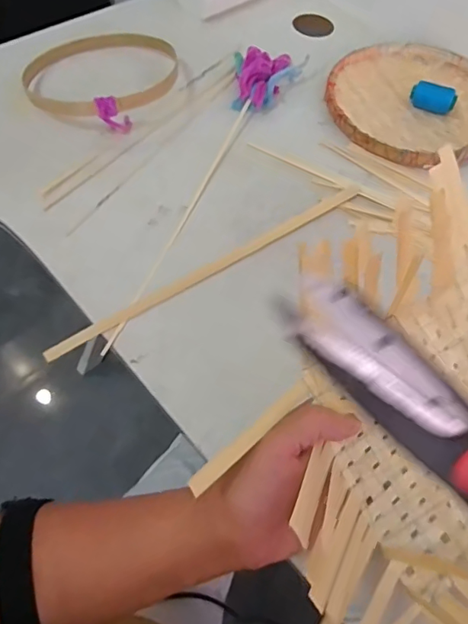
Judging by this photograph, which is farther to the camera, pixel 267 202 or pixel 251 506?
pixel 267 202

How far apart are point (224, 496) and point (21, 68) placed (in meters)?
0.55

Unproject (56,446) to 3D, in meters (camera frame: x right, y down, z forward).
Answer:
(-0.386, 0.291, 1.188)

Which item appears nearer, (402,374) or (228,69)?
(402,374)

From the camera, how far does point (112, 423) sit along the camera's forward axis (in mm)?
1203

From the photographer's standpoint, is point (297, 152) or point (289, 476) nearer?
point (289, 476)

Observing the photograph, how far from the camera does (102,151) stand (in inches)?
21.54

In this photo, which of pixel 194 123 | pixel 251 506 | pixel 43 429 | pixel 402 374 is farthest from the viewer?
pixel 43 429

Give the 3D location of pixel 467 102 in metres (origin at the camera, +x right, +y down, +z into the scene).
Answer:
(0.296, -0.265, 0.610)

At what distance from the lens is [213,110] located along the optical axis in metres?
0.59

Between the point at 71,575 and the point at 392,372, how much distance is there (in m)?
0.24

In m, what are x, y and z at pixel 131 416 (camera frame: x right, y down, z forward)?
(-0.229, 0.232, 1.206)

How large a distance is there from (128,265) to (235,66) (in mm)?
320

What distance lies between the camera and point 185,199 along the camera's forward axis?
1.712 ft

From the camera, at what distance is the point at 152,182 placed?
1.738 ft

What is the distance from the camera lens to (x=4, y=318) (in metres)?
1.28

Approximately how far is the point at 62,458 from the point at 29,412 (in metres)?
0.12

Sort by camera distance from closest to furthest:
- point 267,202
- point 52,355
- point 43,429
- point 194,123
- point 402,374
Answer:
point 402,374 → point 52,355 → point 267,202 → point 194,123 → point 43,429

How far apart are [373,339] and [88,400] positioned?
111.7 centimetres

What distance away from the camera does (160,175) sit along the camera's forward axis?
0.54 metres

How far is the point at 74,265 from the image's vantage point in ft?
1.57

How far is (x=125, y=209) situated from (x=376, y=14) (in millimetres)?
742

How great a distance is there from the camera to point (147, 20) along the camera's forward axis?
67.6 cm
